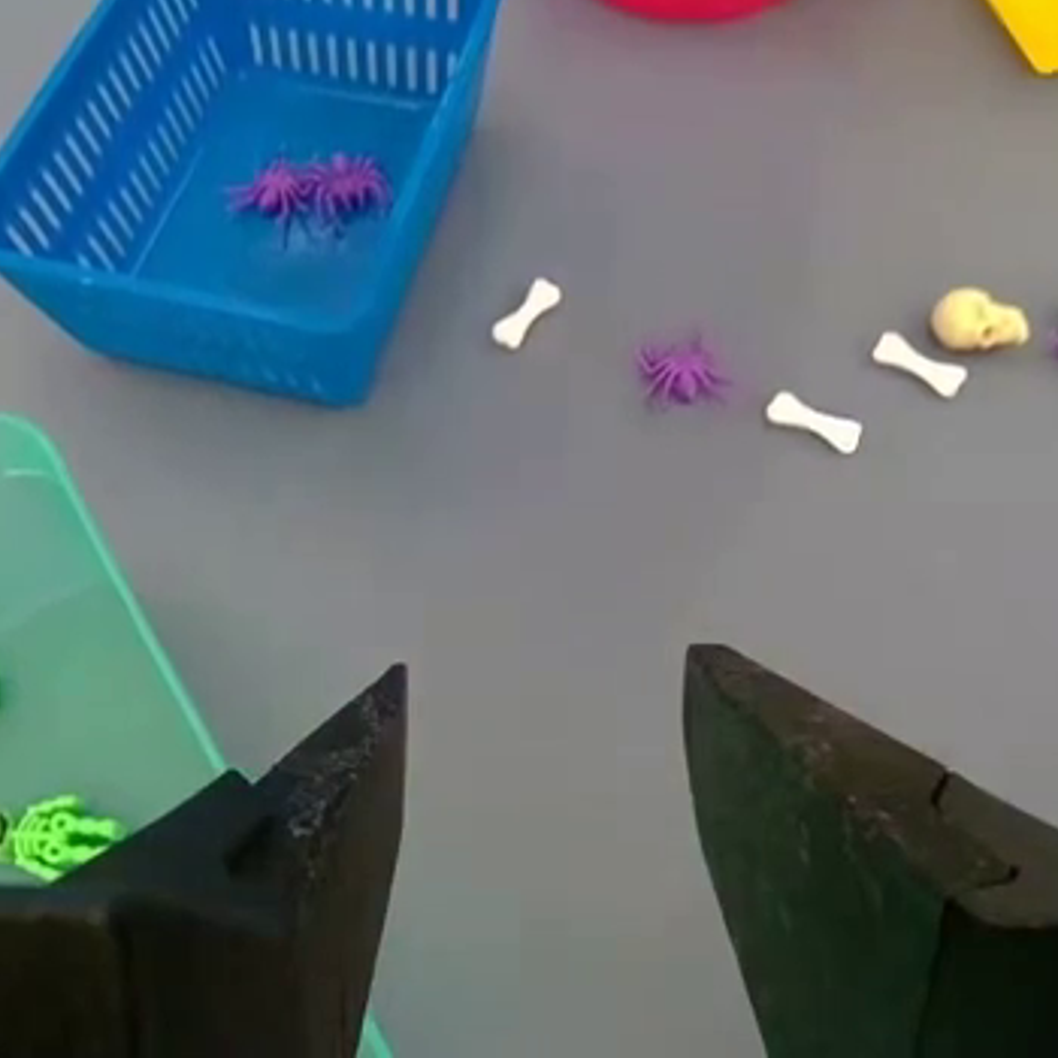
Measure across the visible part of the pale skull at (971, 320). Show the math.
Physical size ≈ 2.6 cm
Opposite edges: (929, 320), (1029, 320)
Size in pixels = 1029 - 929 = 100 px
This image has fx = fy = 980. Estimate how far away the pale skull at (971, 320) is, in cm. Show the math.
Depth = focal length * physical size / size in pixels = 980 * 2.6 / 100 = 25.5 cm
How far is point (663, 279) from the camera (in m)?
0.294
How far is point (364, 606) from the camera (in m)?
0.253
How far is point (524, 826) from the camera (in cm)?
22.6
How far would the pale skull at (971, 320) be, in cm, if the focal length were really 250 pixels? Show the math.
Depth = focal length * physical size / size in pixels = 250 * 2.6 / 100 = 6.5 cm
